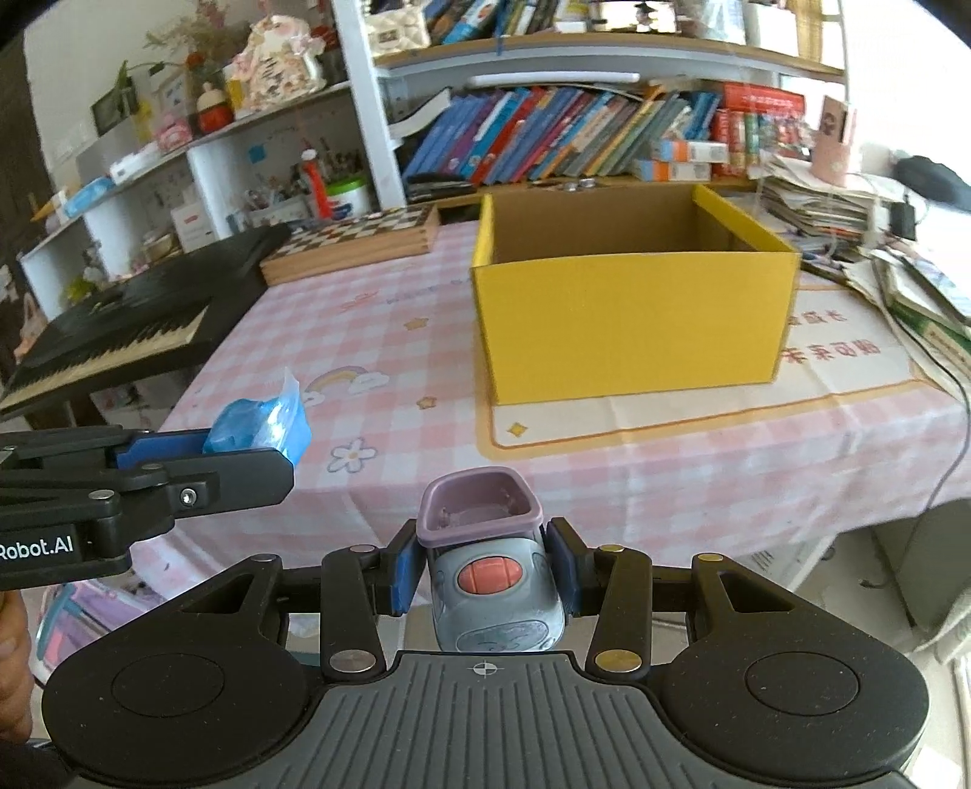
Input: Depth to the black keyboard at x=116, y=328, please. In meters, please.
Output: 0.658
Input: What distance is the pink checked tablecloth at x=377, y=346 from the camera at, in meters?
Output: 0.457
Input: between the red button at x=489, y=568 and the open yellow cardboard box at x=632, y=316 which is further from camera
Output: open yellow cardboard box
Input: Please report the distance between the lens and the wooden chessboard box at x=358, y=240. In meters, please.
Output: 0.628
